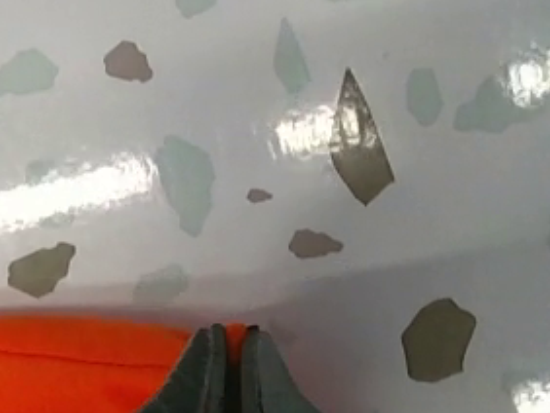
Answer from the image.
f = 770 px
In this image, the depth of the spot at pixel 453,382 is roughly 16.3 cm.
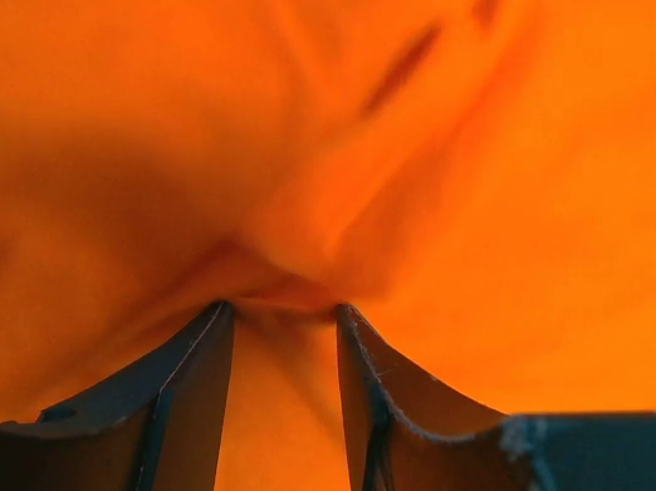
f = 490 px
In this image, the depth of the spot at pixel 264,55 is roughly 11.9 cm.
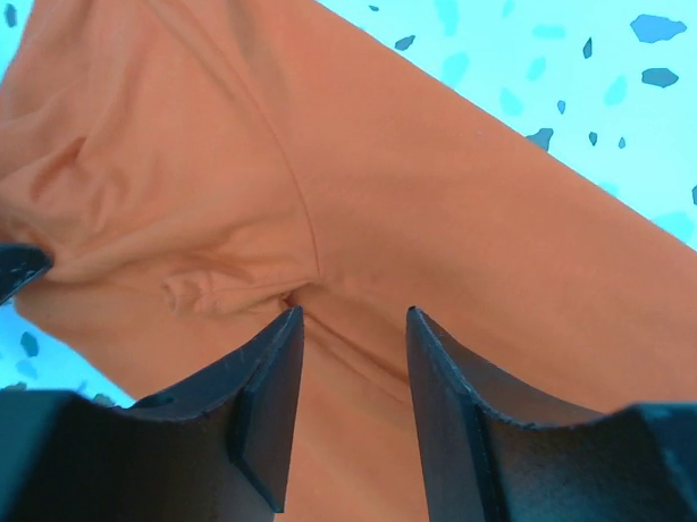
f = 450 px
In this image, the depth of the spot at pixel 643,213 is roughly 18.8 cm.
